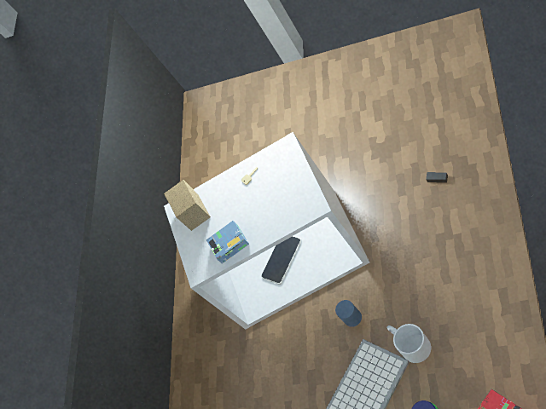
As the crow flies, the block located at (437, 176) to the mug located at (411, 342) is 0.45 m.
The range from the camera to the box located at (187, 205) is 1.86 m.
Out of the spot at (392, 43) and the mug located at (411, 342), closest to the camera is the mug located at (411, 342).
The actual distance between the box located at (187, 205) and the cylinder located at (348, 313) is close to 0.48 m.
